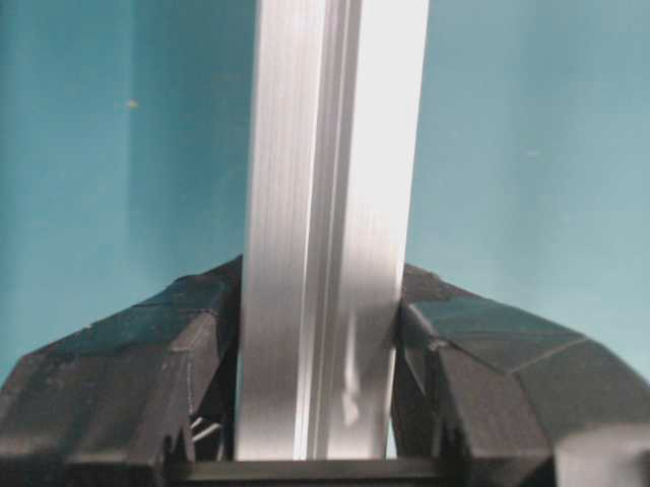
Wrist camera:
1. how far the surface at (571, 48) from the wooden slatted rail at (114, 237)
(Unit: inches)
No wooden slatted rail in view.
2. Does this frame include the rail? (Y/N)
Y.
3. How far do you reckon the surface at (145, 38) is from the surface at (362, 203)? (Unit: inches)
7.2
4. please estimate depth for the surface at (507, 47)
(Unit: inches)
10.4
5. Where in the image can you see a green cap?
Not in the image.
